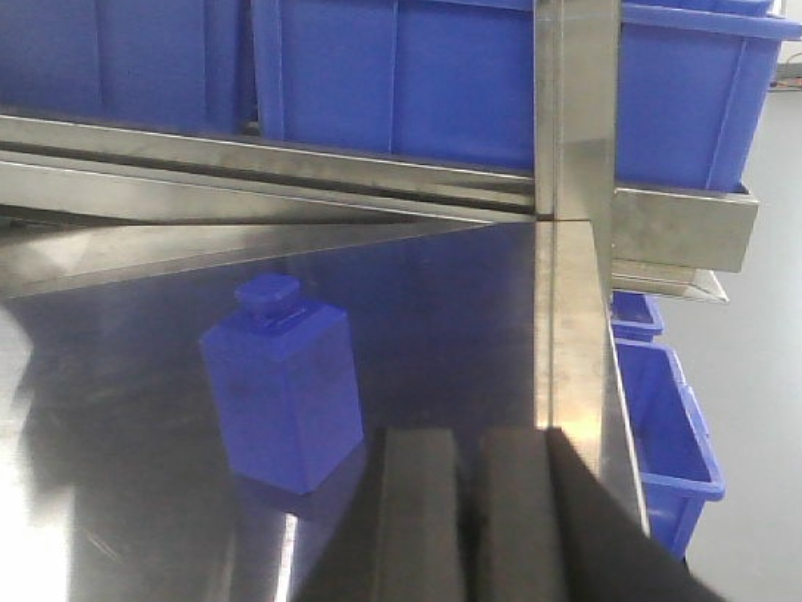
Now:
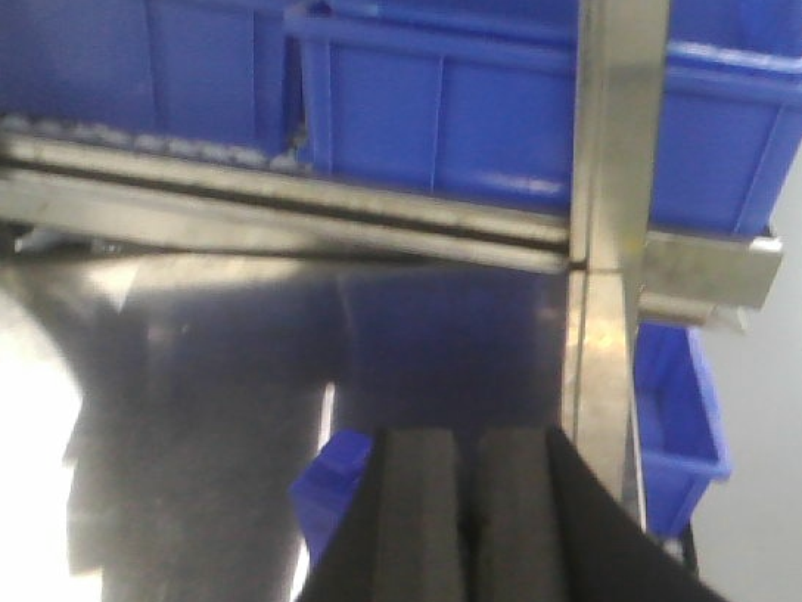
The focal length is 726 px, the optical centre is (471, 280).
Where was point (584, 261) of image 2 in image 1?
[551, 212]
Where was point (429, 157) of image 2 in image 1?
[386, 117]
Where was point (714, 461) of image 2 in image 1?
[706, 482]
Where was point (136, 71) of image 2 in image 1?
[80, 45]
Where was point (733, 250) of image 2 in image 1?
[707, 199]
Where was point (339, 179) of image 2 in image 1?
[292, 143]
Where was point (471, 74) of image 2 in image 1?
[426, 22]
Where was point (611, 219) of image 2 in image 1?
[577, 159]
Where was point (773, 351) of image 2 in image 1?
[759, 400]
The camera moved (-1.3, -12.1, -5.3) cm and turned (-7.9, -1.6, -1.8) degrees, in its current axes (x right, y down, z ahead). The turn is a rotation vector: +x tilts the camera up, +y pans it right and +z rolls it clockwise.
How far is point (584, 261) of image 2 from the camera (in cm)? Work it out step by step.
In image 1: (551, 212)
Lens distortion: small
Without the rotation = (551, 212) rotated by (7.9, 1.6, 1.8) degrees = (577, 112)
Disparity in y = 112 − 261 = -149 px
Pixels from centre = 112 − 280 = -168 px
Depth = (focal length × move down − pixels from centre × move ahead) / disparity = (726 × (-12.1) − (-168) × (-5.3)) / (-149) = (-8784.6 − 890.4) / (-149) = -9675 / (-149) = 64.9 cm
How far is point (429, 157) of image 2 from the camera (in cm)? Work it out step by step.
In image 1: (386, 117)
Lens distortion: small
Without the rotation = (386, 117) rotated by (7.9, 1.6, 1.8) degrees = (410, 6)
Disparity in y = 6 − 157 = -151 px
Pixels from centre = 6 − 280 = -274 px
Depth = (focal length × move down − pixels from centre × move ahead) / disparity = (726 × (-12.1) − (-274) × (-5.3)) / (-151) = (-8784.6 − 1452.2) / (-151) = -10236.8 / (-151) = 67.8 cm
